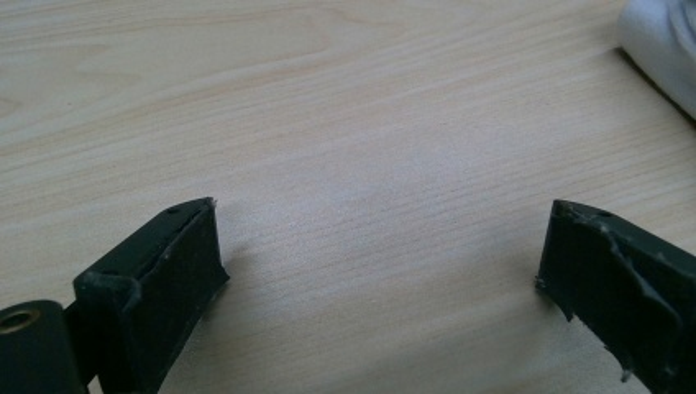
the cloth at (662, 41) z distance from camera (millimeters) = 117
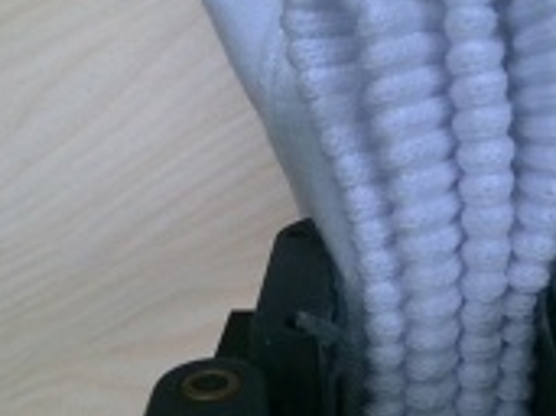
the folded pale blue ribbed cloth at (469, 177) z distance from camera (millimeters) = 84
